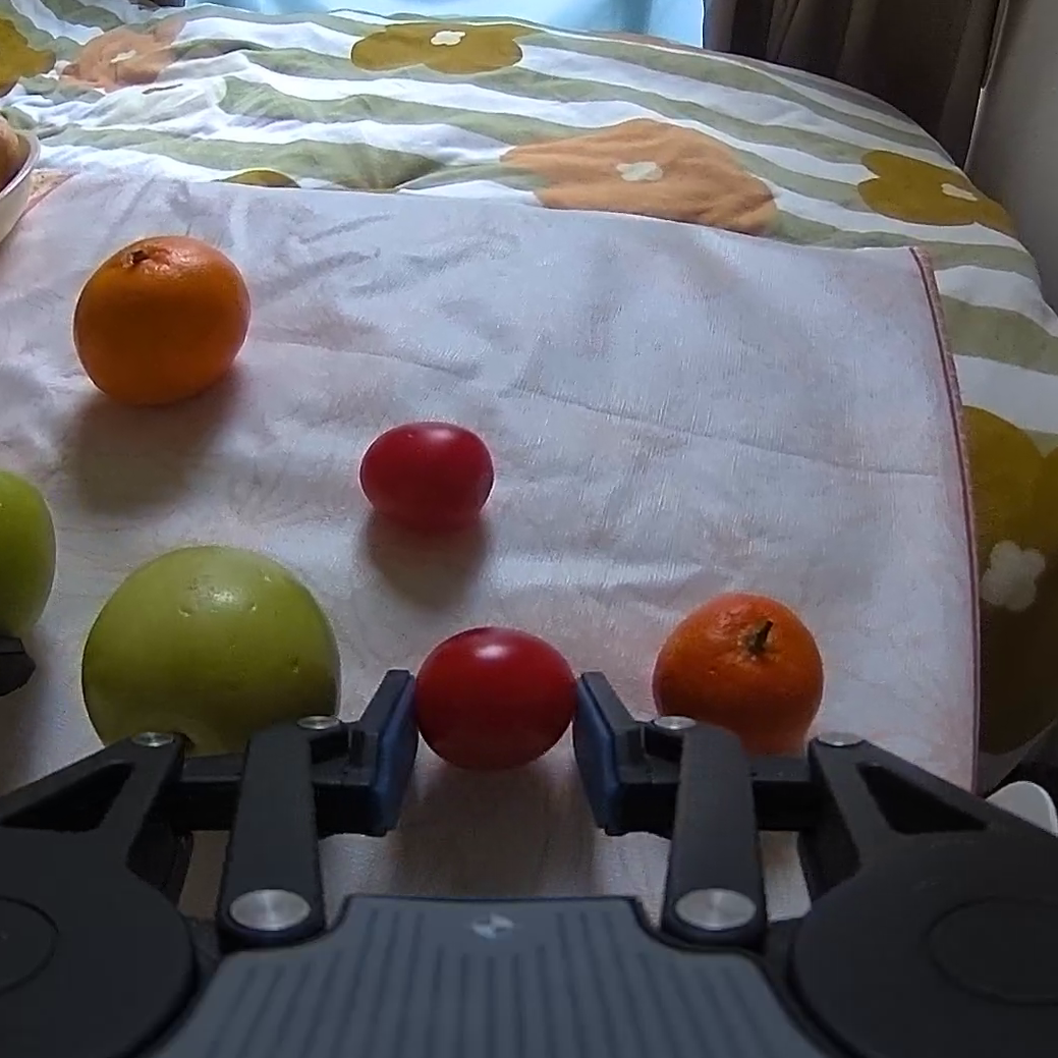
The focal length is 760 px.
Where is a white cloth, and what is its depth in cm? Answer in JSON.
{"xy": [703, 414], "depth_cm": 23.7}
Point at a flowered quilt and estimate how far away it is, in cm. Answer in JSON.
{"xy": [499, 111], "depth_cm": 83.0}
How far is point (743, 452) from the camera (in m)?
0.226
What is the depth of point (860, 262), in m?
0.297
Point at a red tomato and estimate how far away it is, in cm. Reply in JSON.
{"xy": [493, 694], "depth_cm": 13.2}
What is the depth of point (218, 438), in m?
0.228
